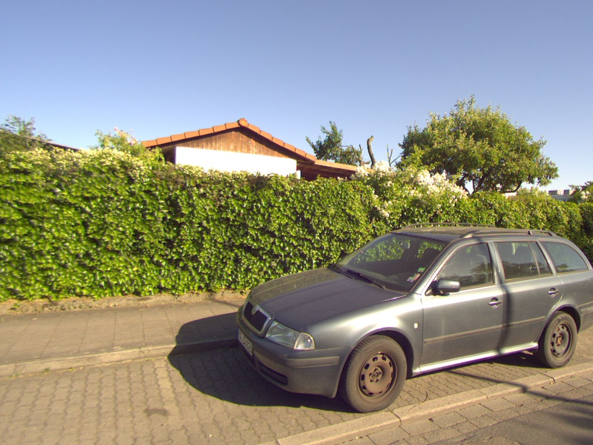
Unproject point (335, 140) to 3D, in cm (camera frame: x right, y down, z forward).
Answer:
(176, -354, 1754)

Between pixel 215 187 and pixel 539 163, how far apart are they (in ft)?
35.2

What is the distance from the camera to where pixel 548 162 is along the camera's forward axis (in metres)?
12.1

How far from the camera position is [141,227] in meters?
5.94

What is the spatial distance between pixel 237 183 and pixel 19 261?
301 cm

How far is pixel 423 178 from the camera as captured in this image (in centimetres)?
803

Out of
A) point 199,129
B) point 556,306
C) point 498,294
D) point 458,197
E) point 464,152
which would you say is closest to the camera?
point 498,294

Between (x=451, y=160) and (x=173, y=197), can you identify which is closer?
(x=173, y=197)

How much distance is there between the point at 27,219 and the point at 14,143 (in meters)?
1.13

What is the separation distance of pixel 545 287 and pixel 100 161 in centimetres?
587

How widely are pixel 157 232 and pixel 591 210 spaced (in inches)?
430

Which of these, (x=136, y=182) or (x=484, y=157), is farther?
(x=484, y=157)

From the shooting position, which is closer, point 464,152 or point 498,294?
point 498,294

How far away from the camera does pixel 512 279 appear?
3.83 meters

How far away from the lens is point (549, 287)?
13.3 ft

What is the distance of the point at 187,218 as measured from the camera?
604 cm

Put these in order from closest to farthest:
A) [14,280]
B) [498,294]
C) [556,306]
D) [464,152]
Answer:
[498,294], [556,306], [14,280], [464,152]

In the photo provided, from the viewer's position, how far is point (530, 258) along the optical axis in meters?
4.30

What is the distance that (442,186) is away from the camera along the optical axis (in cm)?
719

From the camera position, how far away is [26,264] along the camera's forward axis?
547cm

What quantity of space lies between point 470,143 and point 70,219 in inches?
393

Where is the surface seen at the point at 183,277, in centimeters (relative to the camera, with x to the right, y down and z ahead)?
(-172, 82, 624)

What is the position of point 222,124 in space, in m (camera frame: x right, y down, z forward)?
(-1.90, -2.42, 10.39)
